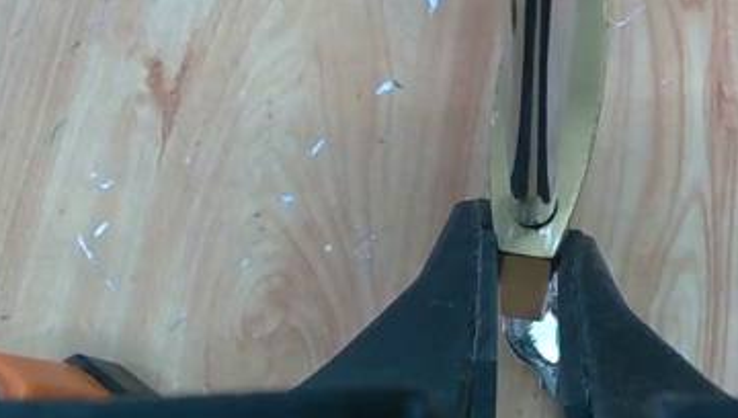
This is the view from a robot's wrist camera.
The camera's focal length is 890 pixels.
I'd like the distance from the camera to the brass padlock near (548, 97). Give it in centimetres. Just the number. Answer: 8.2
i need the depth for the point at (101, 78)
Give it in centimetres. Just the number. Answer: 23.9
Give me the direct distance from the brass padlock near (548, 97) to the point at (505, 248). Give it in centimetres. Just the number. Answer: 3.5
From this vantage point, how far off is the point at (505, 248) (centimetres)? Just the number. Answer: 11.3
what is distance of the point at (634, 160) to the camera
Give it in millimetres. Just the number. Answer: 191
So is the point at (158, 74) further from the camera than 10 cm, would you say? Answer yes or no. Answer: Yes
